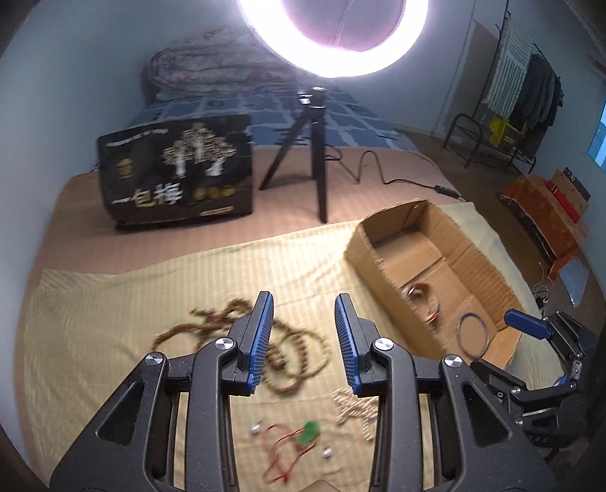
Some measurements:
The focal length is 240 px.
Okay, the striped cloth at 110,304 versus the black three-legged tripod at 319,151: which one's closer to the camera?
The striped cloth.

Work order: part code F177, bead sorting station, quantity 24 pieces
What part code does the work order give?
Part code F177

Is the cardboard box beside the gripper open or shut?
The cardboard box is open at the top.

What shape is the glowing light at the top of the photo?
Ring

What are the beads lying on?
A pale yellow striped cloth

